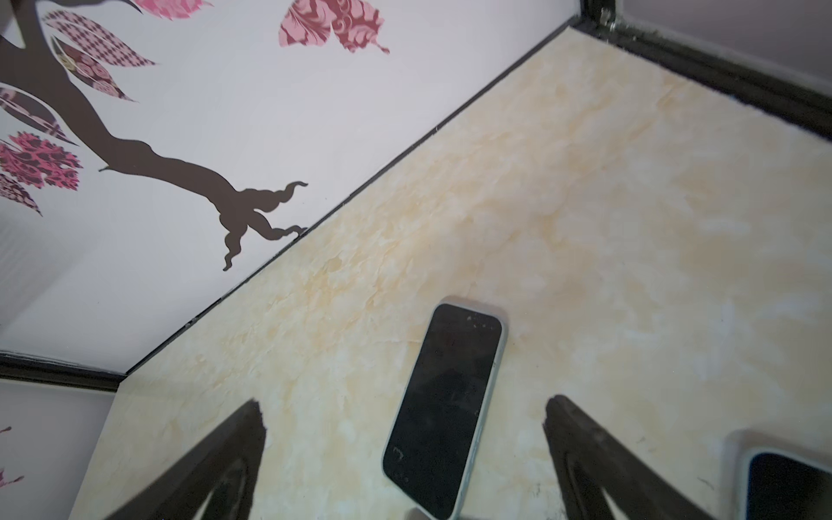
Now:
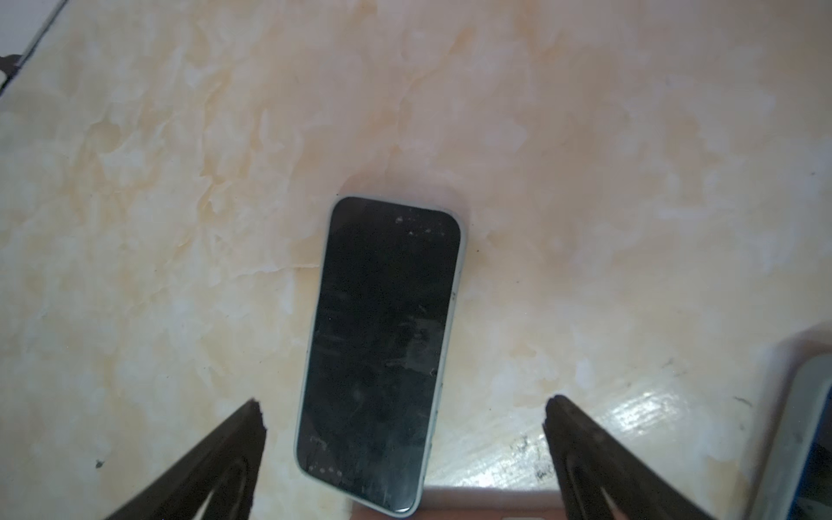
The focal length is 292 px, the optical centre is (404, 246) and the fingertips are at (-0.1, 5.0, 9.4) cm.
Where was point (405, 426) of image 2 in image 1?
[455, 449]
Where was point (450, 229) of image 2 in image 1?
[496, 326]
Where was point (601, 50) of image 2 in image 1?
[586, 246]
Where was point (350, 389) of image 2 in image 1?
[425, 417]
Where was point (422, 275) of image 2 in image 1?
[477, 350]
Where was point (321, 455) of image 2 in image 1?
[398, 462]
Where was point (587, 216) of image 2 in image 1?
[580, 330]
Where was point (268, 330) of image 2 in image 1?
[384, 376]
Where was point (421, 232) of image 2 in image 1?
[480, 326]
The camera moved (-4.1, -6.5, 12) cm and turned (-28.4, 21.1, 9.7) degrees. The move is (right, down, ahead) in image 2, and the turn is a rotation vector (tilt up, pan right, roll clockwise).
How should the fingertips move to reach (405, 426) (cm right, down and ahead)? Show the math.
Match in image 1: (455, 449)
Lens distortion: small
Corrected for the turn = (455, 449) rotated by (28.4, -21.1, -9.7) degrees = (362, 277)
Shift in y = 277 − 426 = -149 px
Pixels from centre = 277 − 246 = 31 px
Depth = (focal length × move down − pixels from centre × move ahead) / shift = (292 × (-6.5) − 31 × 12) / (-149) = (-1898 − 372) / (-149) = -2270 / (-149) = 15.2 cm
Right of the camera ≈ 0.1 cm
Down from the camera ≈ 8.8 cm
From the fingertips = (right, down, depth) − fingertips = (0.1, 8.8, 15.2) − (-0.1, 5.0, 9.4) = (0.2, 3.8, 5.8) cm
Between the fingers? no
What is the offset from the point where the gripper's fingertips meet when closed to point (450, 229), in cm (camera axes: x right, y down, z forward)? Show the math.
Match in image 1: (496, 326)
Lens distortion: small
Corrected for the turn = (496, 326) rotated by (28.4, -21.1, -9.7) degrees = (383, 170)
Shift in x = 383 − 450 = -67 px
Pixels from centre = 383 − 404 = -21 px
Depth = (focal length × move right − pixels from centre × move ahead) / shift = (292 × (-4.1) − (-21) × 12) / (-67) = (-1197.2 − (-252)) / (-67) = -945.2 / (-67) = 14.1 cm
Right of the camera = (x − centre x) × depth / focal length = (450 − 404) × 14.1 / 292 = 2.2 cm
Down from the camera = (y − centre y) × depth / focal length = (229 − 246) × 14.1 / 292 = -0.8 cm
From the fingertips = (right, down, depth) − fingertips = (2.2, -0.8, 14.1) − (-0.1, 5.0, 9.4) = (2.3, -5.8, 4.7) cm
Between the fingers? no
